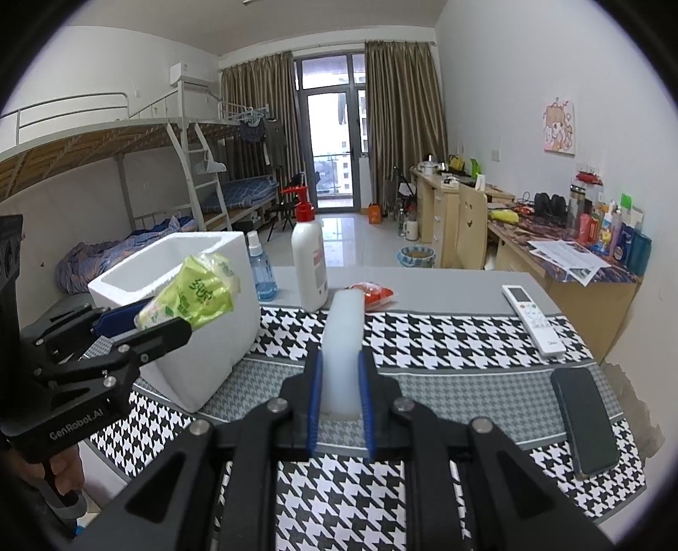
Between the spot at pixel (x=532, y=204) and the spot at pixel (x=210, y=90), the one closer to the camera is the spot at pixel (x=532, y=204).
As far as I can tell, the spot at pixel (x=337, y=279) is 52.7 cm from the camera.
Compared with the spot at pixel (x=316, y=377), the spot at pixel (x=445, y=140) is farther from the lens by 297.7 cm.
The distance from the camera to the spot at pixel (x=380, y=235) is 302.9 cm.
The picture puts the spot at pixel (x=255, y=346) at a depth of 37.4 cm.
